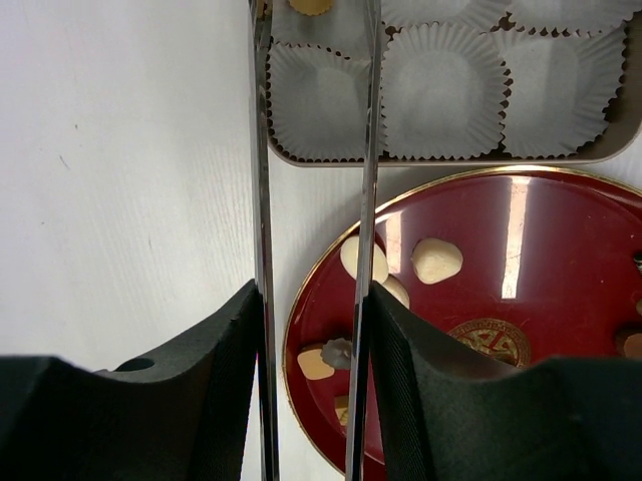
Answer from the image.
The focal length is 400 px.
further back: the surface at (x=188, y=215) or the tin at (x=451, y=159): The surface at (x=188, y=215)
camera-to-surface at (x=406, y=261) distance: 0.277 meters
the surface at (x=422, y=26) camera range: 0.201 meters
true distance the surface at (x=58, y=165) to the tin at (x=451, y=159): 0.269 meters
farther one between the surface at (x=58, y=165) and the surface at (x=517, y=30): The surface at (x=58, y=165)
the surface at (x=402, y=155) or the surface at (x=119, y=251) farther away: The surface at (x=119, y=251)
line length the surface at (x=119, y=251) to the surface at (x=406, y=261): 0.216 meters
